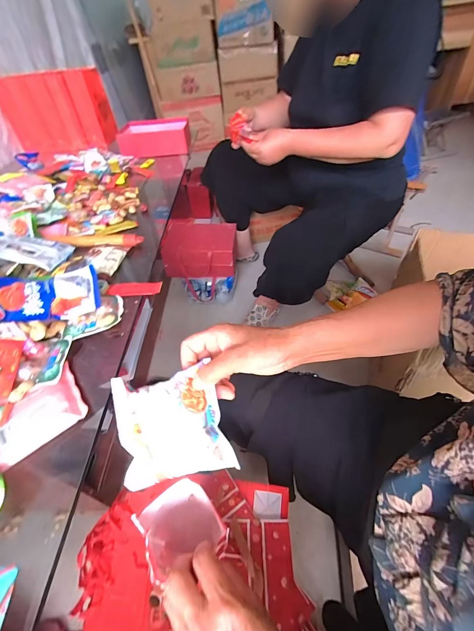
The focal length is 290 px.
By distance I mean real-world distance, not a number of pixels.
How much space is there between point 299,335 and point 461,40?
2252 mm

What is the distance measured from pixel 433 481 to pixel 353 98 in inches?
34.05

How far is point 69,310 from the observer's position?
19.48 inches

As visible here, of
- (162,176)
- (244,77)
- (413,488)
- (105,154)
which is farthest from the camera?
(244,77)

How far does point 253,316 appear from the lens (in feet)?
3.601

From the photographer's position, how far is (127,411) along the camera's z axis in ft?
0.944

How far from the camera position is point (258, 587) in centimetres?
43.5

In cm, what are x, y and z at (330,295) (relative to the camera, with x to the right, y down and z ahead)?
(37.5, -8.0, 116.9)

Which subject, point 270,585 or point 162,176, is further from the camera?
point 162,176

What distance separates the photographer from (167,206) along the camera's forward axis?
70.33 inches

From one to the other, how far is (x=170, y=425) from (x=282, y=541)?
0.348 m

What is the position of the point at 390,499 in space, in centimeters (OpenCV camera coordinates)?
(15.2, 18.2, 28.8)

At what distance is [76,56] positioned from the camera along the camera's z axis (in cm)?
178.6

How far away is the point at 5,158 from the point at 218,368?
148.9cm

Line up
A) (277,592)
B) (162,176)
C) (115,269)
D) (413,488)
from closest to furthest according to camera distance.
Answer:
(413,488) → (277,592) → (115,269) → (162,176)

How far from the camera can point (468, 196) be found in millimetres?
1572

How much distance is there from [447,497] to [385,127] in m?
0.729

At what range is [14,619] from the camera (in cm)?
57.6

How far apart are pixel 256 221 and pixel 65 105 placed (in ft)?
3.058

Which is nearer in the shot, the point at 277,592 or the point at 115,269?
the point at 277,592

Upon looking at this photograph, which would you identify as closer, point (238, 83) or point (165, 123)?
point (165, 123)

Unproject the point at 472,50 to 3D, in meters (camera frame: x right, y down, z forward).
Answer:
(1.330, -1.494, 1.639)

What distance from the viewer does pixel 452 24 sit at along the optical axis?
1454 millimetres
